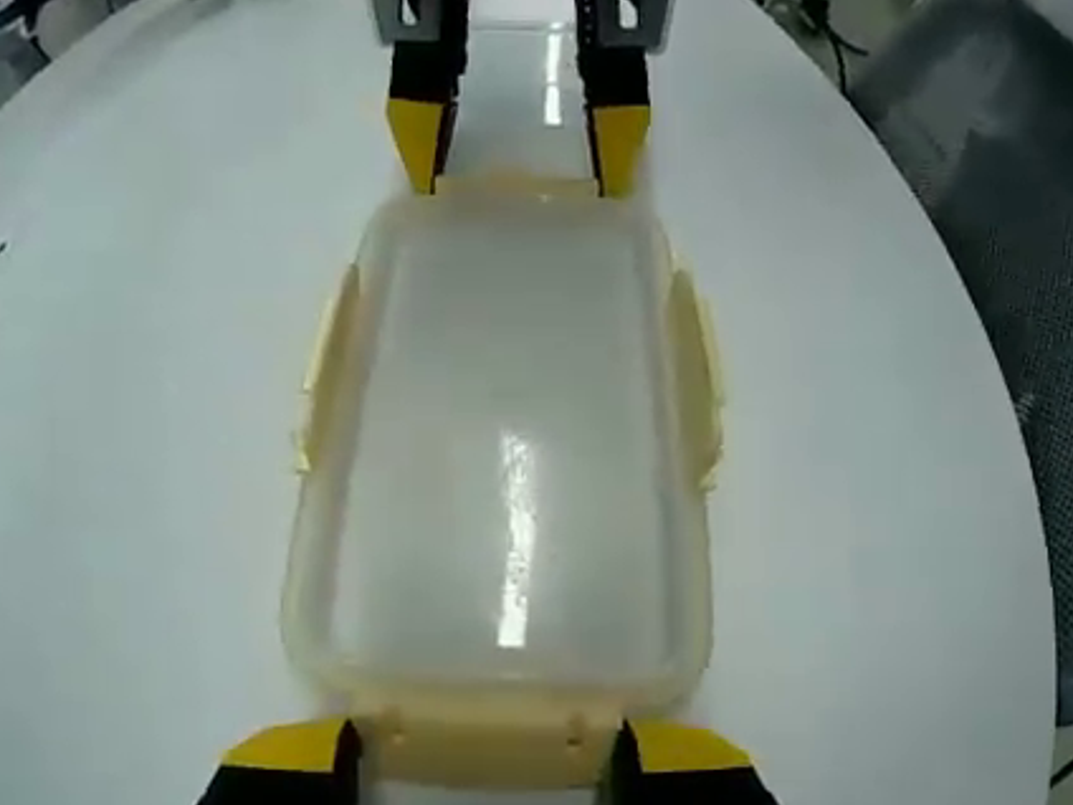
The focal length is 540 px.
Question: What width must the gripper clear to close on the container? Measure in centimetres.
Answer: 12 centimetres

